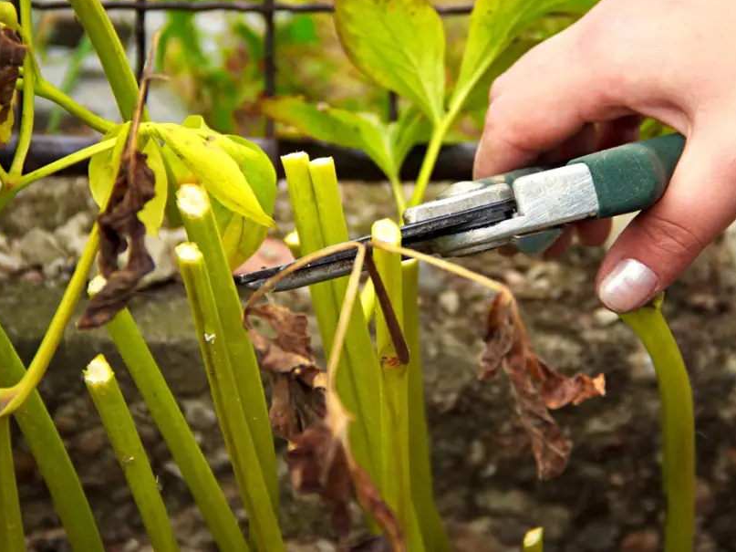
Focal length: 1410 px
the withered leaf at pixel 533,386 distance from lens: 389 mm.
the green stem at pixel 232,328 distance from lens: 387 mm.
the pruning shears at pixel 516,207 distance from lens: 411 mm.
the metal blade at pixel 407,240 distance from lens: 402 mm.
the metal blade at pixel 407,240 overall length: 81 mm.
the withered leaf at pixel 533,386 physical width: 25 mm.
